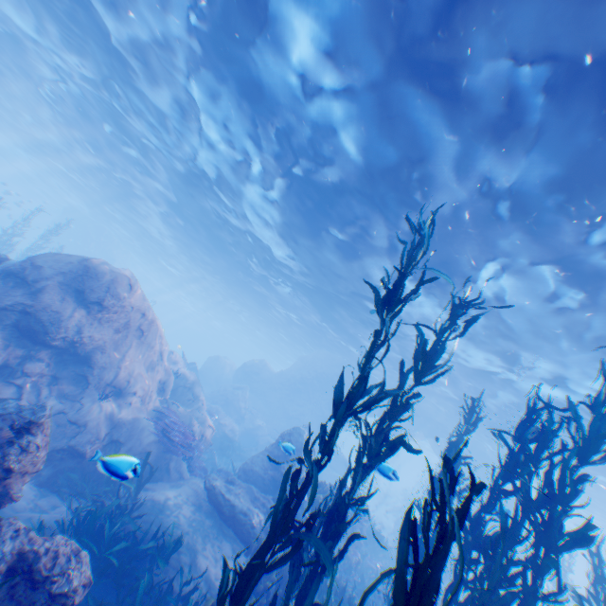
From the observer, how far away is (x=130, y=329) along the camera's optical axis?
11664 mm

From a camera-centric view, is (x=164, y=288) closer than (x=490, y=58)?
No

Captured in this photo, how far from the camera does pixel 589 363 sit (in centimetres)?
1248

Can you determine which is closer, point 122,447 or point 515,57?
point 515,57

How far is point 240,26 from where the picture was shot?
8.98 meters

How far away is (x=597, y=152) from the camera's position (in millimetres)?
6879

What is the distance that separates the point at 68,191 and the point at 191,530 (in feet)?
147

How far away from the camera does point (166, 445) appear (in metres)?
10.7

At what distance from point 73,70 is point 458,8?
18.8 m

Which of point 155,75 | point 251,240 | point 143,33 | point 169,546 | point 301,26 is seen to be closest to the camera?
point 169,546

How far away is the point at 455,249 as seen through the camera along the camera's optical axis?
1144 cm

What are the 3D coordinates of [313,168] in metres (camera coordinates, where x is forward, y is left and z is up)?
(12.02, -0.43, 5.35)

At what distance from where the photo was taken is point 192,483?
10398 millimetres

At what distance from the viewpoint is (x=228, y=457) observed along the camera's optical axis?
70.7ft

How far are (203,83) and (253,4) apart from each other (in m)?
4.13

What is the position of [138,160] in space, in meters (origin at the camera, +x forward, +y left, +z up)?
(20.06, 10.88, 9.44)

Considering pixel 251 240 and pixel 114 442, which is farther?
pixel 251 240

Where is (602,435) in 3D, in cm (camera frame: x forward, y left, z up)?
(497, -492, -217)

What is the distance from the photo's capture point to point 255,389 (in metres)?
31.3

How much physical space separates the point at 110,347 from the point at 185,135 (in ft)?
35.3

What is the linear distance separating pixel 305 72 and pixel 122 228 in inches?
1479

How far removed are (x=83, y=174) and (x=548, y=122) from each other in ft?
117

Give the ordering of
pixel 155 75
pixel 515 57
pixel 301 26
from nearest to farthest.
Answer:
pixel 515 57 < pixel 301 26 < pixel 155 75
